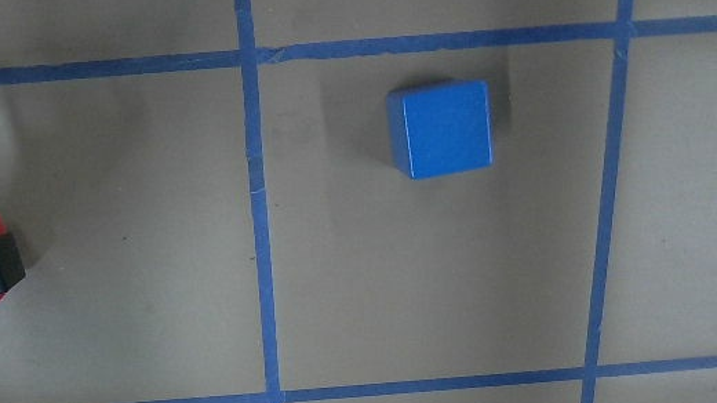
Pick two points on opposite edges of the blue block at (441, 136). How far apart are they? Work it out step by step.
Actual span ≈ 5.0 cm
Edge pixels: (435, 85), (446, 173)
Span in pixels = √((446 − 435)² + (173 − 85)²) = 89 px
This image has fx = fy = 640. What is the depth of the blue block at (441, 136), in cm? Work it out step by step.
Distance = focal length × actual span ÷ span in pixels = 640 × 5.0 ÷ 89 = 36.0 cm
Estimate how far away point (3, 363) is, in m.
0.457
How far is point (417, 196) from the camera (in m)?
0.430
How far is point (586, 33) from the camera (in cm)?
40.0
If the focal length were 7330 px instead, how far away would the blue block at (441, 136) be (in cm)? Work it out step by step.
Distance = focal length × actual span ÷ span in pixels = 7330 × 5.0 ÷ 89 = 411.8 cm
